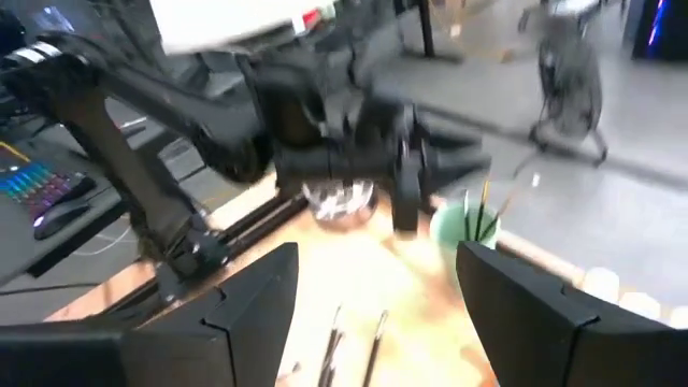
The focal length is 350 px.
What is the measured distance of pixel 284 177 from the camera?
1.165 feet

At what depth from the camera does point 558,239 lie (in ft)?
4.75

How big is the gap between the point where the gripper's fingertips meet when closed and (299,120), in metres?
0.22

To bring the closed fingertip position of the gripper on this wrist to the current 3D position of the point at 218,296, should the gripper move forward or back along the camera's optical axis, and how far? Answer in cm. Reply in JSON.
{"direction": "back", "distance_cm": 4.0}

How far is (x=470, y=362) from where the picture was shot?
408 millimetres

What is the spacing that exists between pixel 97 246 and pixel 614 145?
3215mm

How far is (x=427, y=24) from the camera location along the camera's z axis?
3.06 meters

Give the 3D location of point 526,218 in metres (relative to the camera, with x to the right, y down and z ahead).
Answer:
(0.787, 0.114, 1.573)

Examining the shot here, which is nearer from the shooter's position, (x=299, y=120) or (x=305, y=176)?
(x=299, y=120)

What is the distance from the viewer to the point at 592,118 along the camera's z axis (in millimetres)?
1526

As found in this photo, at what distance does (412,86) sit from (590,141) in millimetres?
1445

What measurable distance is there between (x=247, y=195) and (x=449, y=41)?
3.17 metres

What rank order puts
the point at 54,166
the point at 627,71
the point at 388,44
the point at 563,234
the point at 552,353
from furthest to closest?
1. the point at 388,44
2. the point at 627,71
3. the point at 563,234
4. the point at 54,166
5. the point at 552,353

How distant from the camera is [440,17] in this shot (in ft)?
12.29

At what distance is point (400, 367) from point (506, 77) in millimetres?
2628

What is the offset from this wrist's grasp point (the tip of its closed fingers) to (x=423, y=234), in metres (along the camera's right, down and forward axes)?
(0.106, 0.049, 0.466)

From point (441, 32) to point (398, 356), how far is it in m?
3.73

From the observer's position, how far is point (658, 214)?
140.4cm

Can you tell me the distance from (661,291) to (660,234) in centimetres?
27.0

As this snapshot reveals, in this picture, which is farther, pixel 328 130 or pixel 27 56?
pixel 27 56

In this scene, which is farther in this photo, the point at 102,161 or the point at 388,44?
the point at 388,44

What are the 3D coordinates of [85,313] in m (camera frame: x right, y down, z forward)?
(-0.499, 0.224, 0.647)

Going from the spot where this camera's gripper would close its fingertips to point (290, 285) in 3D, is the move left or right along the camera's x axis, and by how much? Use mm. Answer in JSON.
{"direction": "left", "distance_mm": 27}

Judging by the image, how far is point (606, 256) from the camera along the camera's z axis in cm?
133.1

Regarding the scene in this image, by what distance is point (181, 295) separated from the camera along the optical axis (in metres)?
0.60

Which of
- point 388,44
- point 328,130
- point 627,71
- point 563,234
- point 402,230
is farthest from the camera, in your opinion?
point 388,44

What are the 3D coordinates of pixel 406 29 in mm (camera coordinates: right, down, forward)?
(603, -1802, 3823)
